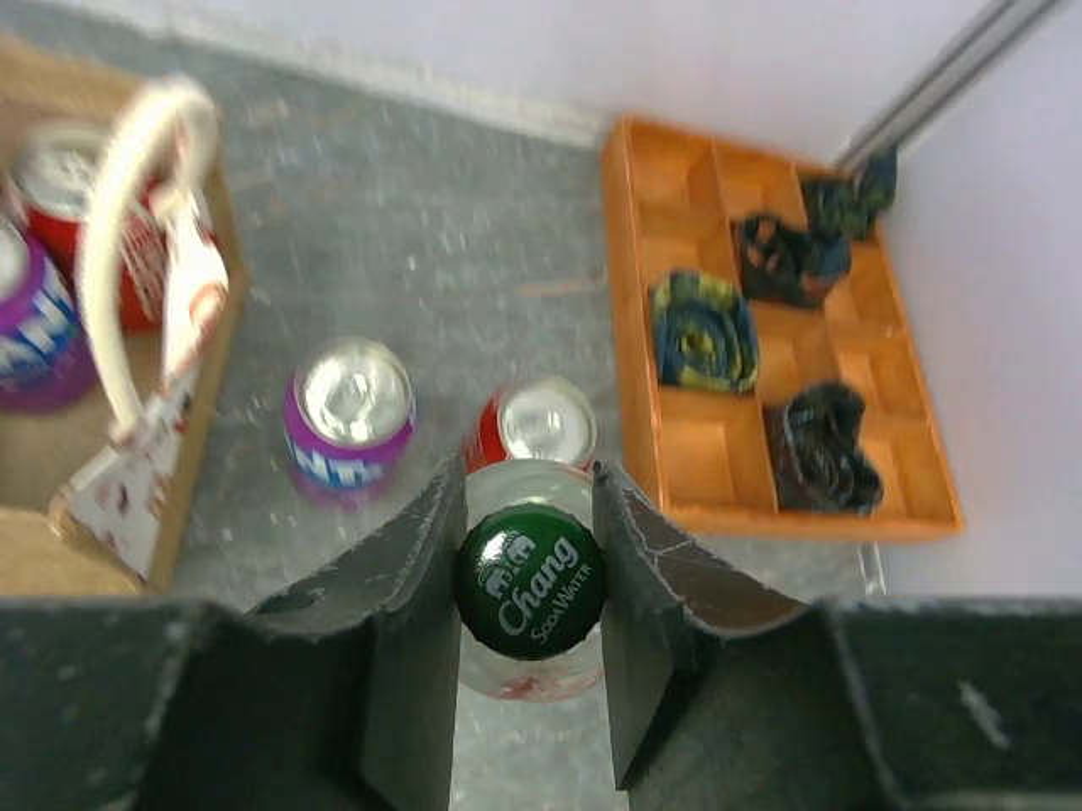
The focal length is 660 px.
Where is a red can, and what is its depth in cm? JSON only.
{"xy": [538, 418], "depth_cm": 34.2}
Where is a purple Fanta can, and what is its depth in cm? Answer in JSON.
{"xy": [46, 367], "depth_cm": 32.3}
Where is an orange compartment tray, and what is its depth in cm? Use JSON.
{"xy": [678, 185], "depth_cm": 60.3}
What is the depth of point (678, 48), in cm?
52.7
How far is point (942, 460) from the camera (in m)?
0.518
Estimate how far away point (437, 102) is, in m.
0.549
